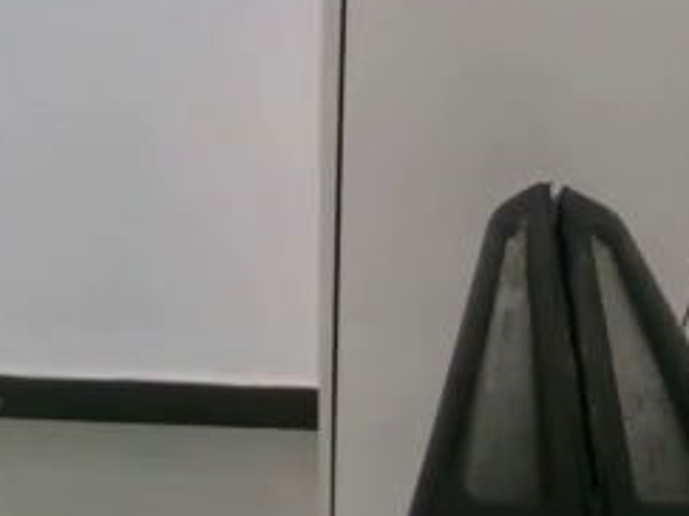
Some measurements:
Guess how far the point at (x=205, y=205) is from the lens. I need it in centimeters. I'd say 106.4cm.
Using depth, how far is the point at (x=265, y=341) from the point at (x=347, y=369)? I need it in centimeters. That's roughly 45.1cm.
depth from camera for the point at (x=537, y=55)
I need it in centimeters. The point at (x=537, y=55) sits about 56.4cm away.
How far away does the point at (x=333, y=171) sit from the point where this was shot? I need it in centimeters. Roughly 62.4cm.
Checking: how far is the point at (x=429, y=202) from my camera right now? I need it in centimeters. The point at (x=429, y=202) sits about 64.4cm away.
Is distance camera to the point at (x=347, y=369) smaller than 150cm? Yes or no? Yes
